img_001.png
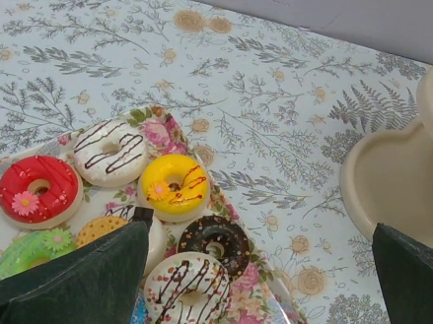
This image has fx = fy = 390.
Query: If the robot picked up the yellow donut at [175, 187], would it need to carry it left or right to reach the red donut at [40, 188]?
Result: Left
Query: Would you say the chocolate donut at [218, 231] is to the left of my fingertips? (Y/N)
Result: Y
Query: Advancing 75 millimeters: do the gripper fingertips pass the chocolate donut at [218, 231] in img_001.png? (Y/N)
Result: N
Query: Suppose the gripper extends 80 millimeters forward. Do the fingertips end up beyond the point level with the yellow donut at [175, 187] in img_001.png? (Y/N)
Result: N
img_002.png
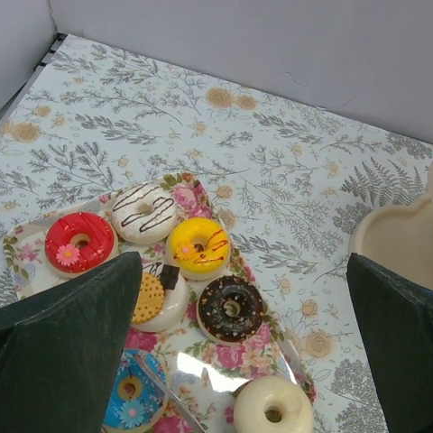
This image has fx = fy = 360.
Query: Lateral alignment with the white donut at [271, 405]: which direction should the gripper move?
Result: Right
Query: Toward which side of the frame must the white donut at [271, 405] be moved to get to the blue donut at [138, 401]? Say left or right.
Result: Left
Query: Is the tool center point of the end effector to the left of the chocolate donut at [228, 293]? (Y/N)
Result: N
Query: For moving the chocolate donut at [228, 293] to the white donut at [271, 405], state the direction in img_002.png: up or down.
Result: Down
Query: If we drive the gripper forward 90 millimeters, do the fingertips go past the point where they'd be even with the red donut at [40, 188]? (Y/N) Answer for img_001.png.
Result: N
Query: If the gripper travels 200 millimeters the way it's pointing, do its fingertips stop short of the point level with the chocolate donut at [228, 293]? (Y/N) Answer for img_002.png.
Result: N
